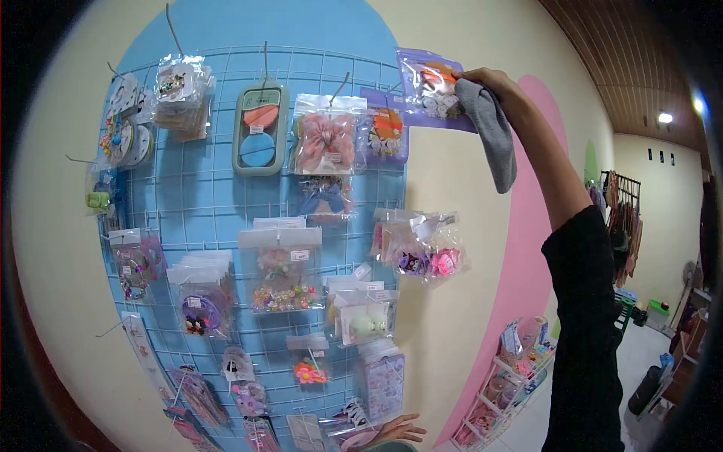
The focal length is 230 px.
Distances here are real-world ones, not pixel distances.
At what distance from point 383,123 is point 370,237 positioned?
0.709ft

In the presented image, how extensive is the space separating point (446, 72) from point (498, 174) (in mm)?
159

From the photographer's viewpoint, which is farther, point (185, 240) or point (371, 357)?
point (371, 357)

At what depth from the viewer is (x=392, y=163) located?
425 mm

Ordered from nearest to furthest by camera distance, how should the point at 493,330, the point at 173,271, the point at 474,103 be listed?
1. the point at 474,103
2. the point at 173,271
3. the point at 493,330

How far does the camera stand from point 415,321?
1.815ft

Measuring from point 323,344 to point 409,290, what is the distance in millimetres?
233

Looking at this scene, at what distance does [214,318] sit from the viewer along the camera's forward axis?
0.771 feet

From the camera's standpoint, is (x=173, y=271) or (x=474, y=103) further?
(x=173, y=271)

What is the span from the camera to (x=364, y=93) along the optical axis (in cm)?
37.3

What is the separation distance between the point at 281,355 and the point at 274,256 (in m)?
0.233

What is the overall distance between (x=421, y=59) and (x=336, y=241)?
335mm

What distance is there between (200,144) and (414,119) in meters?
0.331

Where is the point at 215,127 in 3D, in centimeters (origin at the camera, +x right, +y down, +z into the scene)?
(-24.3, -17.6, 29.3)

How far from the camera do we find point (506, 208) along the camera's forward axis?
2.007ft

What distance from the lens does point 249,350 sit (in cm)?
39.1

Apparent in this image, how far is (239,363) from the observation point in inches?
12.95

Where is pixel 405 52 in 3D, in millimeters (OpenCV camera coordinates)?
(59, -254, 247)

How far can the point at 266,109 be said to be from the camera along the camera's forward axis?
27.1 centimetres

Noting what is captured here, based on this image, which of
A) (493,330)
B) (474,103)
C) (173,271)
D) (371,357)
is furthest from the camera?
(493,330)

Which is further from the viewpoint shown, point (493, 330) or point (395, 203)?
point (493, 330)

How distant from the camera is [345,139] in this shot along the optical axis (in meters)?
0.290

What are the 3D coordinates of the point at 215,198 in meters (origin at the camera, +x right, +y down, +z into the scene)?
(-0.243, -0.058, 0.322)
